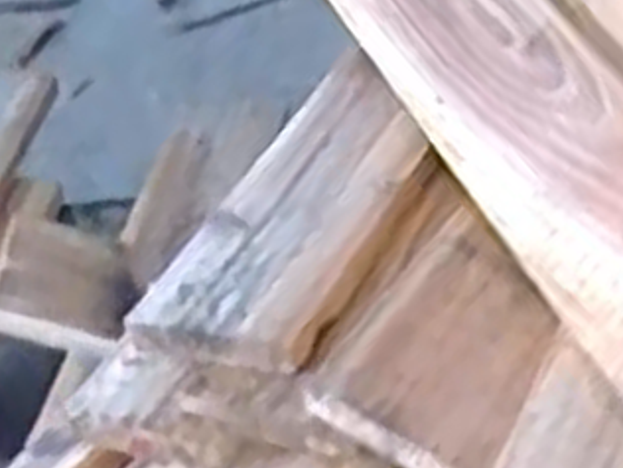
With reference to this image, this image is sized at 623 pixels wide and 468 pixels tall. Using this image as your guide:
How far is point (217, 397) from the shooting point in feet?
1.82

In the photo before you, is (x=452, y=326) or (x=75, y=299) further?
(x=75, y=299)

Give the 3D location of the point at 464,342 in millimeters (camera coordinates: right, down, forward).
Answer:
(56, 39, 547)

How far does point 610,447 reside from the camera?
50.6 centimetres

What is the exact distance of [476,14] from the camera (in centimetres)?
60.3

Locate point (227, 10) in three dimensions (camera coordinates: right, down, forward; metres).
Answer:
(-0.085, -0.227, 1.532)

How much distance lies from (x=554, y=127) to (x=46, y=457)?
28.7 centimetres

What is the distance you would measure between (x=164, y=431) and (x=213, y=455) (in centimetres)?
2.1

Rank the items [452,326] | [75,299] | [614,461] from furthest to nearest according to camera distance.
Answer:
[75,299]
[452,326]
[614,461]

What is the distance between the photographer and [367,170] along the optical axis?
0.63 m

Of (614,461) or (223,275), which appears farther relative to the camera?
(223,275)

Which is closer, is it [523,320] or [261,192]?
[523,320]

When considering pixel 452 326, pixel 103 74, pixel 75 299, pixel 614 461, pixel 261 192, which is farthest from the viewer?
pixel 103 74

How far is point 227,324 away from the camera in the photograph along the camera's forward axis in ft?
1.84

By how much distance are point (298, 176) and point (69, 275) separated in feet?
0.76

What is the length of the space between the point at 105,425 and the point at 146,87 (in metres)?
0.86

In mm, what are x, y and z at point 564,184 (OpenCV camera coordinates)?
(92, -18, 544)

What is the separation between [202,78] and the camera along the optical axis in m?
1.43

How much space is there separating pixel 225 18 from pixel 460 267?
3.222 feet

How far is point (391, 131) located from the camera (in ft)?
2.14

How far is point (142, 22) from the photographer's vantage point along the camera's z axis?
60.09 inches

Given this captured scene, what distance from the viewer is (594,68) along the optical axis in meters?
0.56

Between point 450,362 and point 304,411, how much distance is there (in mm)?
55
